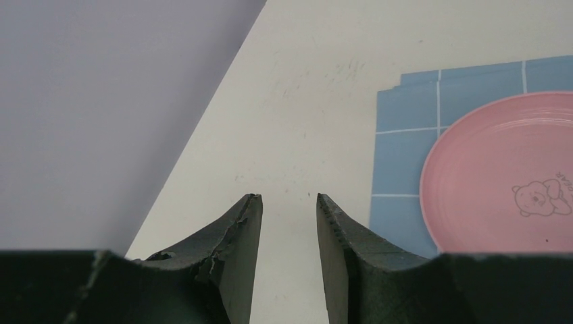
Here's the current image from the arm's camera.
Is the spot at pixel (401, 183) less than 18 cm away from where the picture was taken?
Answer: nope
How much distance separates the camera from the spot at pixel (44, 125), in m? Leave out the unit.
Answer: 0.448
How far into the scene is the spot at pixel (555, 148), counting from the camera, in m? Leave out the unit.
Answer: 0.278
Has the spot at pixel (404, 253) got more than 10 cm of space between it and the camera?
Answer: nope
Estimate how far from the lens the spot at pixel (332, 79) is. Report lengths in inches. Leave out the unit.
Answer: 18.2
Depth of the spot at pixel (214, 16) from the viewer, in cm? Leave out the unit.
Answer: 63.2
